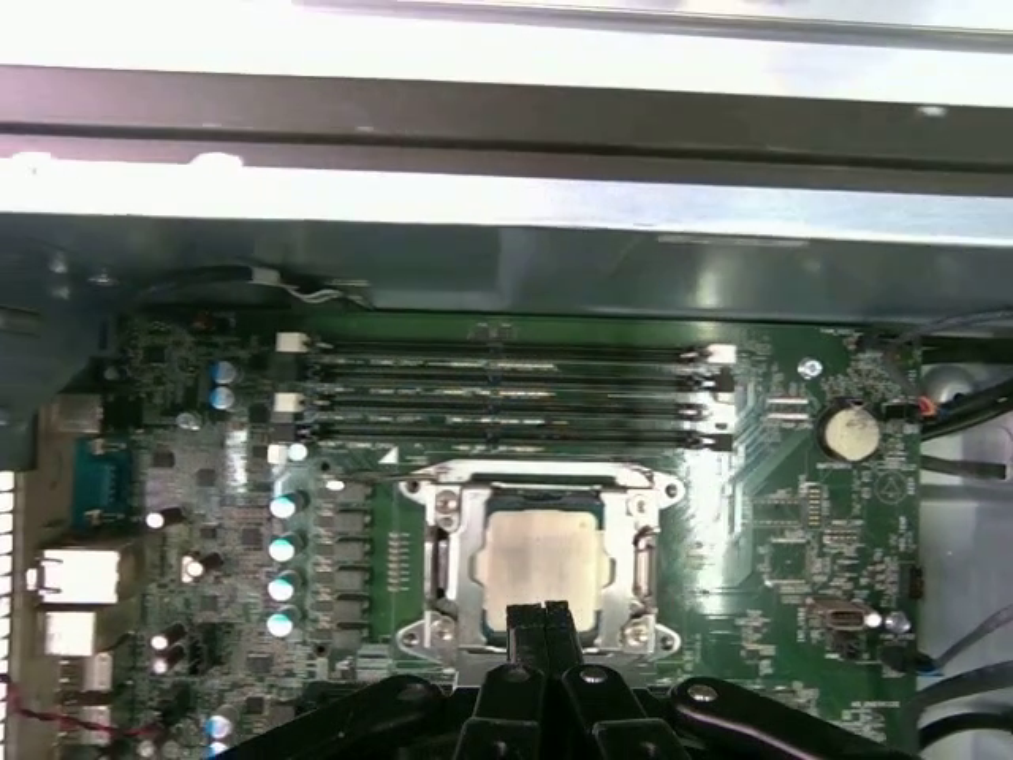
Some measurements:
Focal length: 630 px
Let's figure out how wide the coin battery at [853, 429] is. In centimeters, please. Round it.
Side to side, the width of the coin battery at [853, 429] is about 2 centimeters.
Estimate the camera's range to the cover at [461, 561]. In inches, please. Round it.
Relative to the camera, the cover at [461, 561] sits at a depth of 9 inches.
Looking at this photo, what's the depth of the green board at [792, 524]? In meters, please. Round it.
The distance from the camera to the green board at [792, 524] is 0.23 meters.
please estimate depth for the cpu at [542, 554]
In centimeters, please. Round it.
The cpu at [542, 554] appears at a camera distance of 22 centimeters.
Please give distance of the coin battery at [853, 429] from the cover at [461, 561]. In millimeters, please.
A straight line from the coin battery at [853, 429] to the cover at [461, 561] would be 151 millimeters long.
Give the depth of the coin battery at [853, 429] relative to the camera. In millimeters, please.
The coin battery at [853, 429] sits 229 millimeters from the camera.
